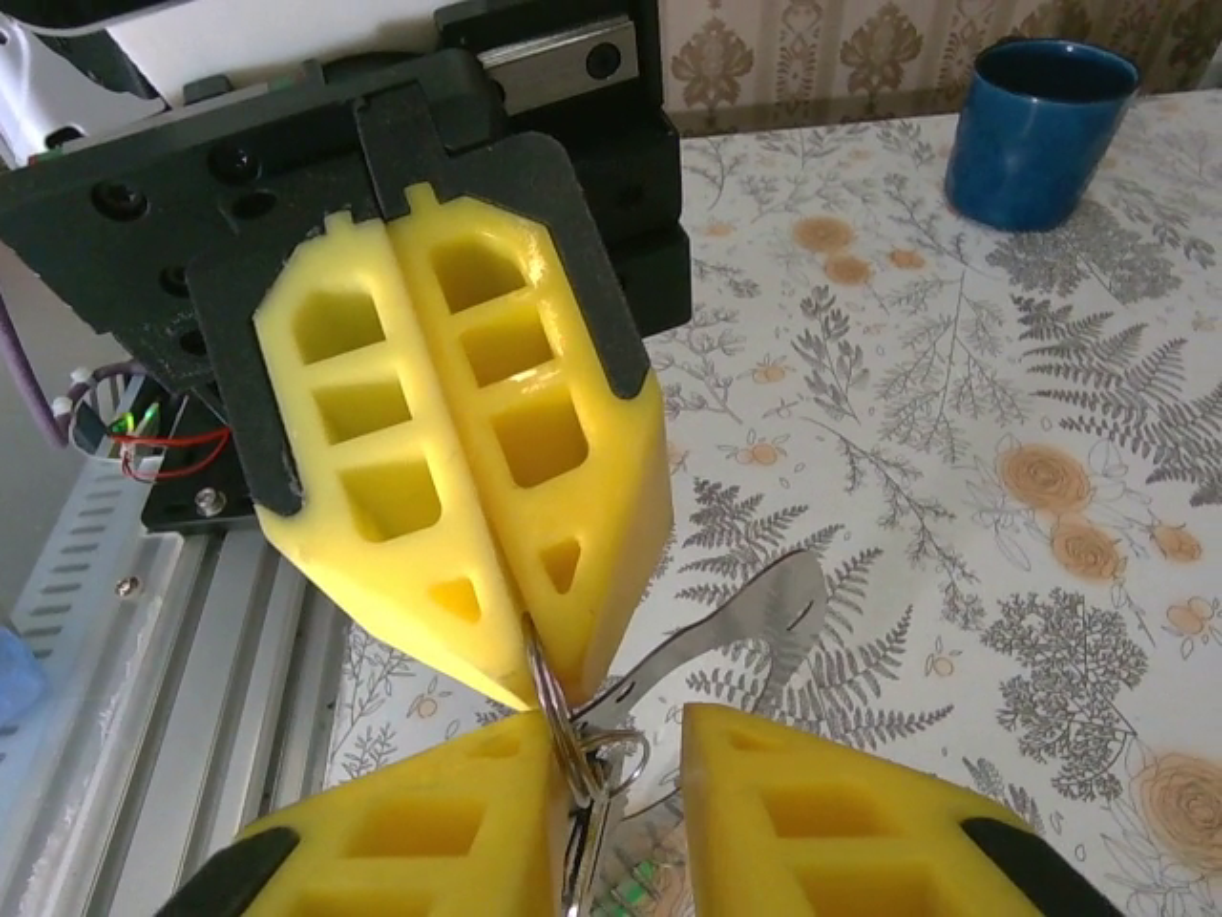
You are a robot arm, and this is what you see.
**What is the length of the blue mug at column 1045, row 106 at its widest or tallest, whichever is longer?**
Maybe 116 millimeters.

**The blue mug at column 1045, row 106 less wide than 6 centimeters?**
no

